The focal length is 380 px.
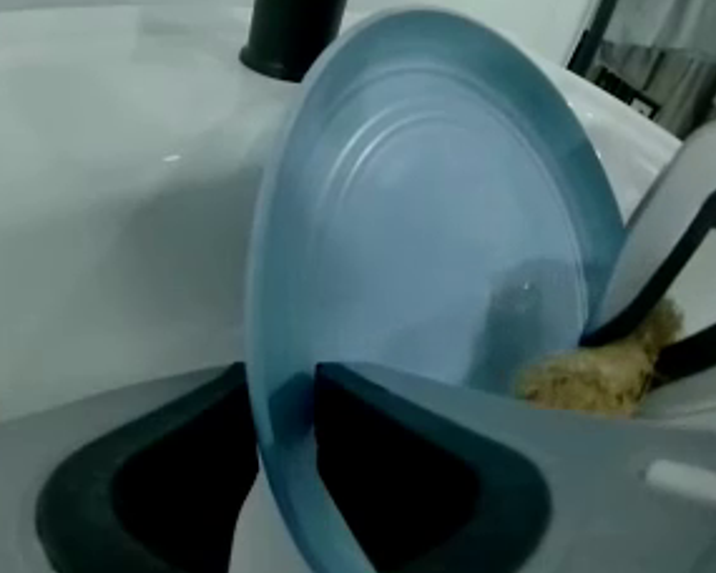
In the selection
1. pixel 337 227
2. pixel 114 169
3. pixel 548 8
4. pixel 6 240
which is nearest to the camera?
pixel 6 240

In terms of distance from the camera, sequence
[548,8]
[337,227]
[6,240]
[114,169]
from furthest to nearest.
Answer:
1. [548,8]
2. [337,227]
3. [114,169]
4. [6,240]

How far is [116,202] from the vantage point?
0.091 metres

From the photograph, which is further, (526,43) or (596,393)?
(526,43)

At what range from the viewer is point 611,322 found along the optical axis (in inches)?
4.88

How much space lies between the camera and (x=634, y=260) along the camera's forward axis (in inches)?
4.80

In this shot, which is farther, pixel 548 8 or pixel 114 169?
pixel 548 8

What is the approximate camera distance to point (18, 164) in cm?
7.9

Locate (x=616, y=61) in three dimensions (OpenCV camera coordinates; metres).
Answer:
(0.799, -0.600, 0.916)

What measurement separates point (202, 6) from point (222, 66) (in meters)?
0.080

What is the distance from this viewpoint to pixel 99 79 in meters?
0.108

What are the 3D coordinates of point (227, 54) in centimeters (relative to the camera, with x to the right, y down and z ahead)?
(-6.0, -10.9, 15.0)

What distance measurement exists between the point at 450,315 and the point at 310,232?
2.77 inches

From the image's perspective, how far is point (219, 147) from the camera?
11.7cm

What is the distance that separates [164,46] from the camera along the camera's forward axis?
135 millimetres

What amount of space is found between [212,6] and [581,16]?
55.4cm

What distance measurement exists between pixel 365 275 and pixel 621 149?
269 millimetres

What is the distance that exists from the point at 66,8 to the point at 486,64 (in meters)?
0.213

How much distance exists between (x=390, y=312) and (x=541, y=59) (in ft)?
1.250

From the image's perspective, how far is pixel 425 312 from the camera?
151 mm

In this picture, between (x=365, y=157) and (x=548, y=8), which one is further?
(x=548, y=8)

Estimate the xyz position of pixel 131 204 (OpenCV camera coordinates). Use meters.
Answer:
(-0.064, -0.021, 0.094)

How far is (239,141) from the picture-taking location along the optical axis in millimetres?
122
